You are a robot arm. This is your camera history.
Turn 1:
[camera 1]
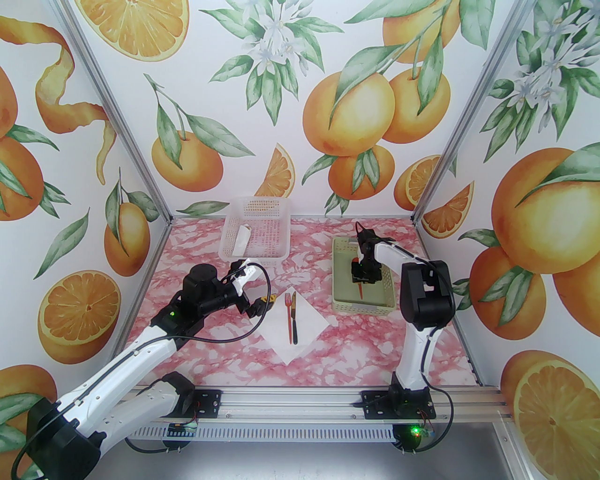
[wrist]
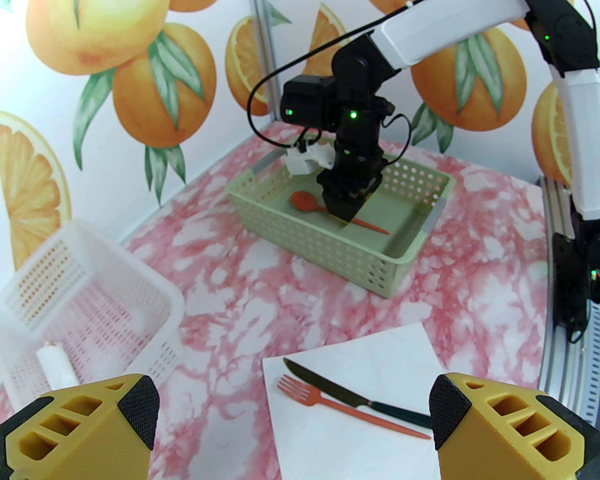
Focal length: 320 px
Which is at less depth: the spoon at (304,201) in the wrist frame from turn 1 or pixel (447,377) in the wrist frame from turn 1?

pixel (447,377) in the wrist frame from turn 1

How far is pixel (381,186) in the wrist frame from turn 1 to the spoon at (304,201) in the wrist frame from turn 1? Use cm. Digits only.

13.8

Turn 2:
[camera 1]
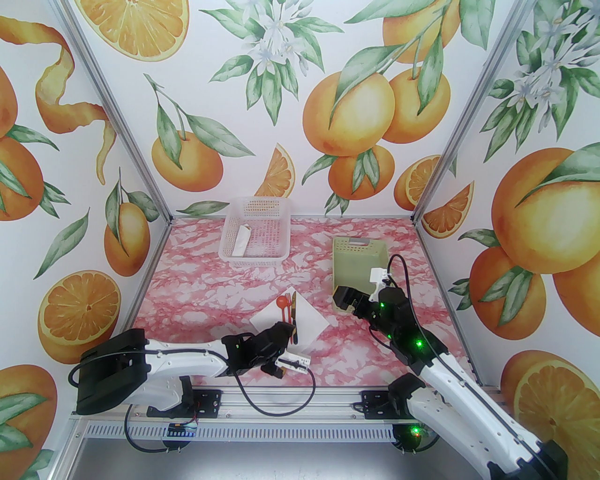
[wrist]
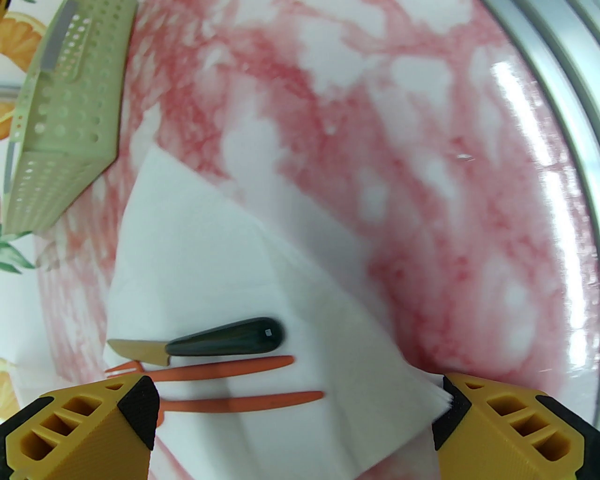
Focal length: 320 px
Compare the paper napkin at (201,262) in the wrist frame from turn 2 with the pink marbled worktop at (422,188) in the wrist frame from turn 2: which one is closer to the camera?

pink marbled worktop

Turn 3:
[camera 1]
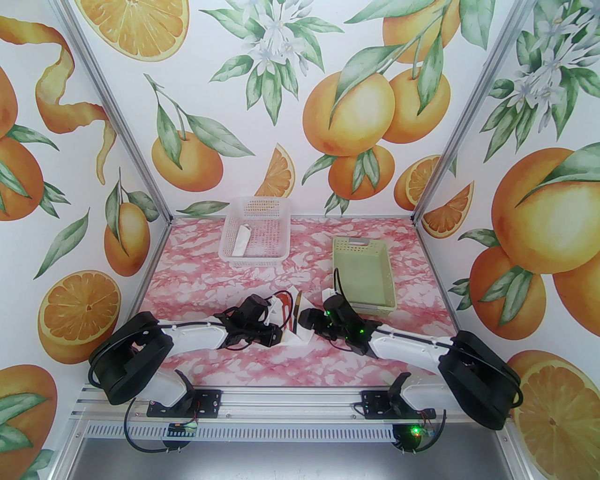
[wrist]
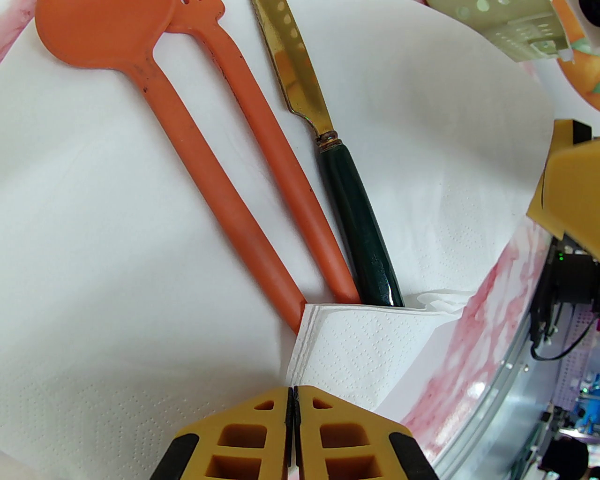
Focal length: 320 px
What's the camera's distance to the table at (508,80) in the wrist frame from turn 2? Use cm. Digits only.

7.4

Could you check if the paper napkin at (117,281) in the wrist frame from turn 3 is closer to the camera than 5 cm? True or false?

False

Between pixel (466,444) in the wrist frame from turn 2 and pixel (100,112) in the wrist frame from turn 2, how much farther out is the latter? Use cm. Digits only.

12.4

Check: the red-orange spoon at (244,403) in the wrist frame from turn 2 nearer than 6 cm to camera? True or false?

False

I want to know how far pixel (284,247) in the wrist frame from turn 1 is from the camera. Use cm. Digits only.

47.9

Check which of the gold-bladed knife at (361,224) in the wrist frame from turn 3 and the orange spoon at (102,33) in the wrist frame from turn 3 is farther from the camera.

gold-bladed knife

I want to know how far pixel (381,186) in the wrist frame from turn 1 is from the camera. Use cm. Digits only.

53.2

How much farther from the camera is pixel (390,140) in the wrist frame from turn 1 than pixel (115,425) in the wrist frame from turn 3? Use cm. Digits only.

62.1

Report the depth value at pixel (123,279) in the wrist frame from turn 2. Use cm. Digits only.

19.7

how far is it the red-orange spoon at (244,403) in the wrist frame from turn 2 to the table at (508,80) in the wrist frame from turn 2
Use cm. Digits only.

17.3

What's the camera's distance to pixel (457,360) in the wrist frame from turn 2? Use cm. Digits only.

8.9

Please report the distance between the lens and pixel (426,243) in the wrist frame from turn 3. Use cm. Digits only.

12.2

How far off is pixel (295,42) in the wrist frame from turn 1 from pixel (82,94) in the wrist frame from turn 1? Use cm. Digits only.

52.9

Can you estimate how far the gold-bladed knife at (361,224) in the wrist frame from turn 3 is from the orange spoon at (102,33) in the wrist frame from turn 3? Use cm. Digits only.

9.5

